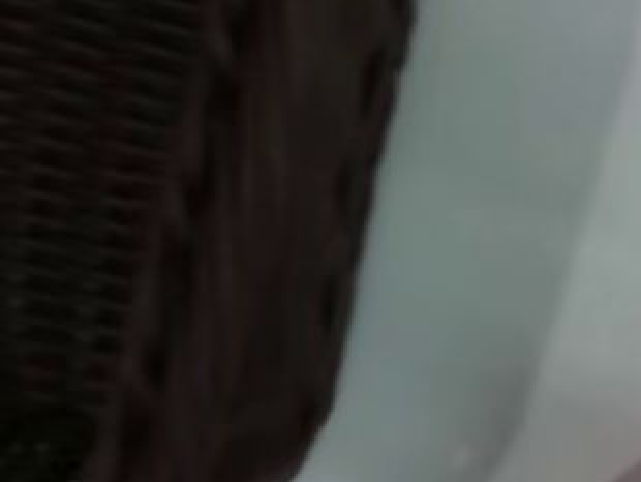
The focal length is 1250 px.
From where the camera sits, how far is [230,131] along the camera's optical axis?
0.524 ft

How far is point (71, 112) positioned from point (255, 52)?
124 millimetres

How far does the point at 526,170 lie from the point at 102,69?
0.312ft

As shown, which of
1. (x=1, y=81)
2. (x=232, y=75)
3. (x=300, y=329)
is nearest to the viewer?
(x=232, y=75)

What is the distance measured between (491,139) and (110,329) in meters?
0.09

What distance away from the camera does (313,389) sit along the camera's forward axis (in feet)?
0.80

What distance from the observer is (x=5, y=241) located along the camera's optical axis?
0.28m

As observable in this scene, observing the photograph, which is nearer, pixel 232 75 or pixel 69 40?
pixel 232 75

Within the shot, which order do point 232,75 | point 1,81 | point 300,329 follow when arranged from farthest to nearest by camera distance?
point 1,81
point 300,329
point 232,75

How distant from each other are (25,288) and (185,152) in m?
0.13

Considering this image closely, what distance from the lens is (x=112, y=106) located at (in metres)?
0.27

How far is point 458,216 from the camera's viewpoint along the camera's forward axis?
253 mm

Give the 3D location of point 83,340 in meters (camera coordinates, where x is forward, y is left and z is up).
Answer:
(0.271, 0.051, -0.022)

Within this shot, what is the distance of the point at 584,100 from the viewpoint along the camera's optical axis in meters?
0.24

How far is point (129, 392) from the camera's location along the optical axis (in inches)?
6.36

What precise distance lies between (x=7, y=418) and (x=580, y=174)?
5.17 inches

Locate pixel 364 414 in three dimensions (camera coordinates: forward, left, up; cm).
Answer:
(26.0, -0.9, -3.6)

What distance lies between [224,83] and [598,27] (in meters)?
0.11

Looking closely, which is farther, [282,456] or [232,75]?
[282,456]

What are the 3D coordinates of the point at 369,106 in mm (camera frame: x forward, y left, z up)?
(245, -10, 26)

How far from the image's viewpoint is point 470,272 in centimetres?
25.2

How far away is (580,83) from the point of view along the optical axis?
24.5cm
